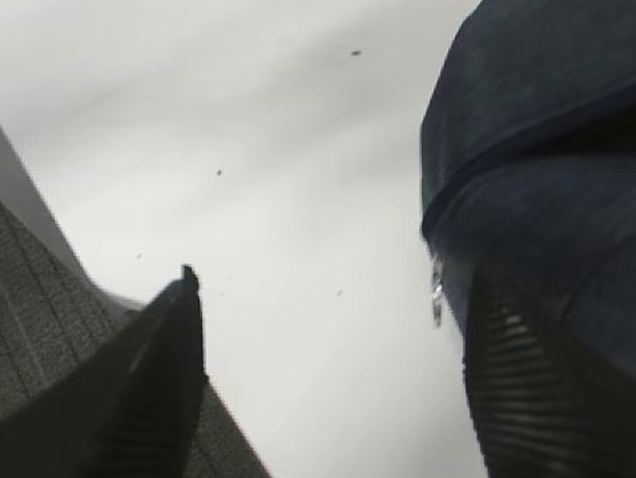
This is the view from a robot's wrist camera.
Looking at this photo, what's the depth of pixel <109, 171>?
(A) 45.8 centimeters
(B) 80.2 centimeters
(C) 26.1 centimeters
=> (A)
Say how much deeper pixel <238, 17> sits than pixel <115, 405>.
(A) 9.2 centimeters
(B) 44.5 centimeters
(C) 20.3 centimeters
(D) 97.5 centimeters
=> (B)
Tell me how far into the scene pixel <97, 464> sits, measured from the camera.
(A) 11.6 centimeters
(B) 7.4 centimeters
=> (B)
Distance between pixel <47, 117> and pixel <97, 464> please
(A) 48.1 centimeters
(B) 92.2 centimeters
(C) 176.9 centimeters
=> (A)
